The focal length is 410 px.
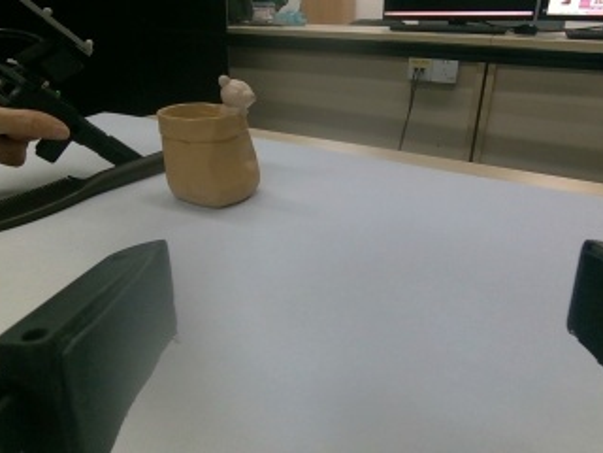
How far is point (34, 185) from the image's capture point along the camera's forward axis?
1.417ft

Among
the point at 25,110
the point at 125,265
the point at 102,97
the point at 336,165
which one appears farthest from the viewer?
the point at 102,97

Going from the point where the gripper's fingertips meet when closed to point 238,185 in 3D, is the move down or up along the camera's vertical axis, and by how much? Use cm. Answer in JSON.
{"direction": "up", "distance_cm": 4.2}

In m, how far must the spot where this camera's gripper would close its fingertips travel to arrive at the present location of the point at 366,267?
0.174

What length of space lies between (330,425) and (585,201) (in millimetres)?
330

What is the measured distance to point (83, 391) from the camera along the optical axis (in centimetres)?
5.9

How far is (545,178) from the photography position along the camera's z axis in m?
0.477

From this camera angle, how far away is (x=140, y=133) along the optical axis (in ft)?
1.920

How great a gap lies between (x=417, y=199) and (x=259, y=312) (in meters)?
0.200

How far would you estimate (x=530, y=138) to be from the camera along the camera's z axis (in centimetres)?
135.9

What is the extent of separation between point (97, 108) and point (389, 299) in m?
1.177

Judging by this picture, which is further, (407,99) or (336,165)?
(407,99)

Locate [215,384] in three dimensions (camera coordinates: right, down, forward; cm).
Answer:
(-4.1, 7.6, 20.2)

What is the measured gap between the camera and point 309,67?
5.215 ft

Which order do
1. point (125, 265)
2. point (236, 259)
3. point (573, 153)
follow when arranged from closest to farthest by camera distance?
1. point (125, 265)
2. point (236, 259)
3. point (573, 153)

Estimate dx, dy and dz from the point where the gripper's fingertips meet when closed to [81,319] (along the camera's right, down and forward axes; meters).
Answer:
(-0.049, 0.007, -0.051)

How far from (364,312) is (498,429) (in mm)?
93

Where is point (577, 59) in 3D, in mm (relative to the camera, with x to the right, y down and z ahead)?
(839, -508, 1173)

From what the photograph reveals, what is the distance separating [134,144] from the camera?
0.545 m

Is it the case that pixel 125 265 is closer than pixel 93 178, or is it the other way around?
pixel 125 265

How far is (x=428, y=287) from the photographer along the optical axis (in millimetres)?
258

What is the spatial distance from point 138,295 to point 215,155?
288mm

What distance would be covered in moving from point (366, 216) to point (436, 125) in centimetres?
126.3

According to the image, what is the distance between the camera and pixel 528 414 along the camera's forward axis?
6.91 inches

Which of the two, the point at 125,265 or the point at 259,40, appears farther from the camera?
the point at 259,40

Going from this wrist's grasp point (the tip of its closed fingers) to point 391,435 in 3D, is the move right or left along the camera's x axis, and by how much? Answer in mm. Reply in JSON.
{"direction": "right", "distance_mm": 21}

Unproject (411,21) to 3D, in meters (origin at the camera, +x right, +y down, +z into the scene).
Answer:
(0.474, -0.876, 1.714)
